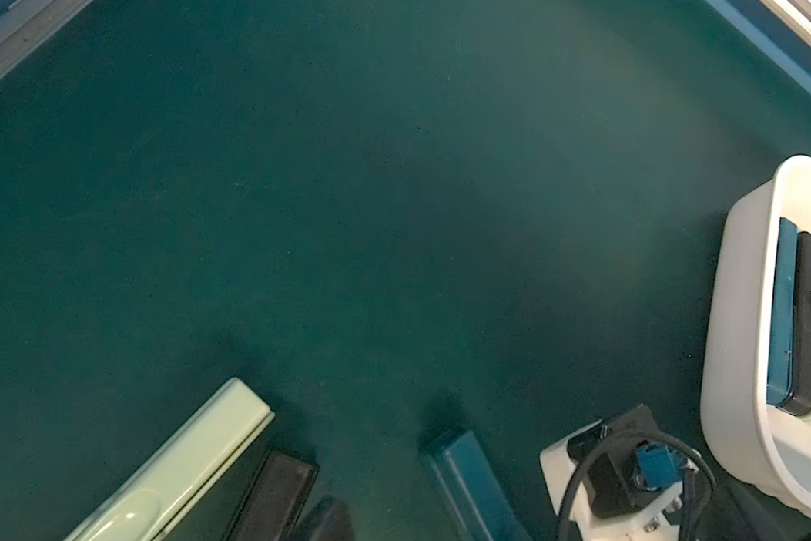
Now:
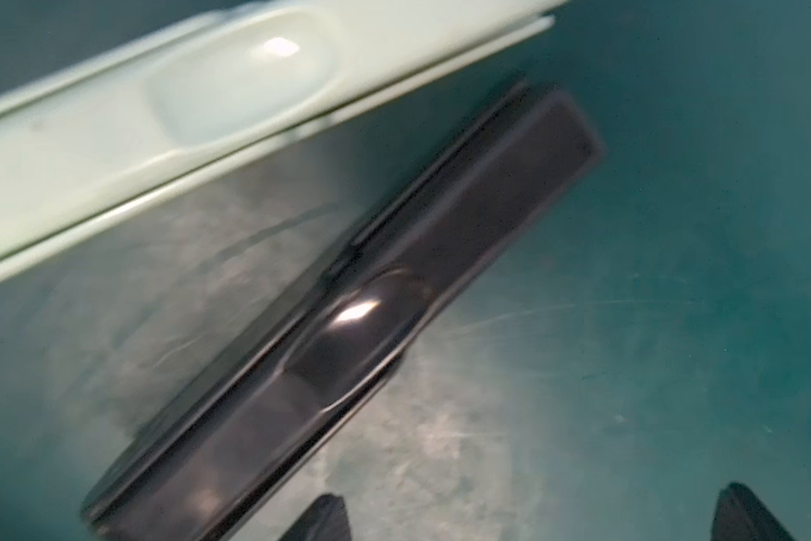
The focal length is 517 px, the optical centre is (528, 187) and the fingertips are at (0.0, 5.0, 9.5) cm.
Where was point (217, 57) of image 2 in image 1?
[95, 538]
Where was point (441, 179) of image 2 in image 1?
[236, 531]
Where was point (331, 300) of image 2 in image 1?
out of view
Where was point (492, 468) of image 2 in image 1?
out of view
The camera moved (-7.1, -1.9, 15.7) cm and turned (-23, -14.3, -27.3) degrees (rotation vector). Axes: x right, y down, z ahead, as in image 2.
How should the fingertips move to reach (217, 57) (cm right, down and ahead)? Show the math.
In image 1: (95, 538)
Lens distortion: small, but non-square pixels can throw off triangulation
Depth by eye ≈ 9.4 cm
Right of the camera ≈ -5.7 cm
Down from the camera ≈ -2.2 cm
From the fingertips = (right, down, depth) - fingertips = (-5.7, -2.2, 9.4) - (0.0, 5.0, 9.5) = (-5.7, -7.2, -0.1) cm
Would closing now pinch that exact spot? no
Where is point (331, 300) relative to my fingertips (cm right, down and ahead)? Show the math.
In image 1: out of view, so can't triangulate
Depth by eye ≈ 11.1 cm
Right of the camera = (x - centre x) * depth / focal length = (331 - 528) * 11.1 / 517 = -4.2 cm
Down from the camera = (y - centre y) * depth / focal length = (300 - 187) * 11.1 / 517 = 2.4 cm
From the fingertips = (right, down, depth) - fingertips = (-4.2, 2.4, 11.1) - (0.0, 5.0, 9.5) = (-4.2, -2.6, 1.6) cm
Would closing now pinch that exact spot? no
